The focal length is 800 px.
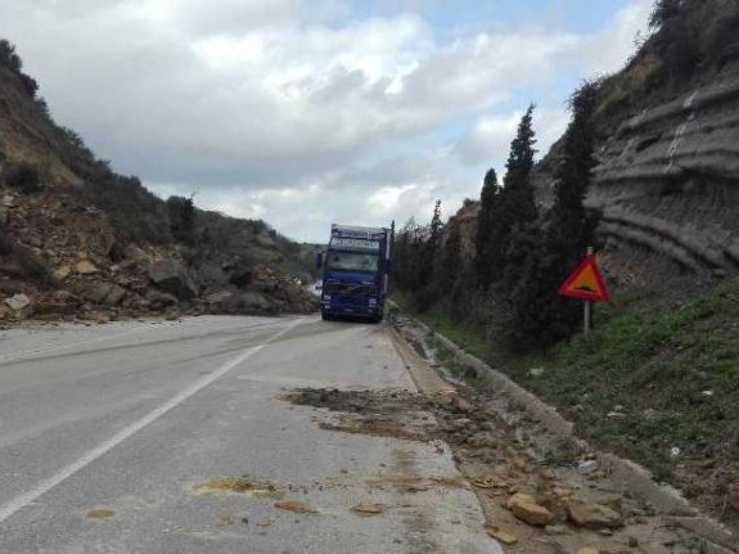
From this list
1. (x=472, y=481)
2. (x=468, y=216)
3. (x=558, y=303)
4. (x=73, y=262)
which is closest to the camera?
(x=472, y=481)

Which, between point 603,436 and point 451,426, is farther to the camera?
point 451,426

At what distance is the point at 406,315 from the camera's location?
161 ft

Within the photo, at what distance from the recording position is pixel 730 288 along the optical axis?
12.3 metres

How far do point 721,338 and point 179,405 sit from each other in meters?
7.05

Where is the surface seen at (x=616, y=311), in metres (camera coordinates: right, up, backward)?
(4.92, -0.69, -15.72)

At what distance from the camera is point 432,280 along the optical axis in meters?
46.6

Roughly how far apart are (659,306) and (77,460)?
35.6 feet

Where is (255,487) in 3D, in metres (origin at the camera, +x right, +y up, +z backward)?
(-0.92, -1.69, -6.42)

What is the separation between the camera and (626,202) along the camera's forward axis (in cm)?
2138

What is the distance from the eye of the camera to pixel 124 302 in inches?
1212

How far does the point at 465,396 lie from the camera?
13.8 metres

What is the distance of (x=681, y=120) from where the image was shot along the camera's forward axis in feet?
64.8

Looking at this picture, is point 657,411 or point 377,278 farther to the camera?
point 377,278

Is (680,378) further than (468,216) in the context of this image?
No

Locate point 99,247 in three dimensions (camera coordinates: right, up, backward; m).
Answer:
(-11.43, 1.25, -34.11)

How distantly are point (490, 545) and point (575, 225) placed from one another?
1190 cm

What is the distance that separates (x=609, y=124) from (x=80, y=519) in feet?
80.2

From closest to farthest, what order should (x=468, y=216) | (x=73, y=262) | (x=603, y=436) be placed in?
1. (x=603, y=436)
2. (x=73, y=262)
3. (x=468, y=216)

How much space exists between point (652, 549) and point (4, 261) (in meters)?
25.9

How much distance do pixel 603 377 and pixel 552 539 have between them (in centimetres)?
625

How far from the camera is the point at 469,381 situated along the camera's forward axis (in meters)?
16.8

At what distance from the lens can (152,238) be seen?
4287cm
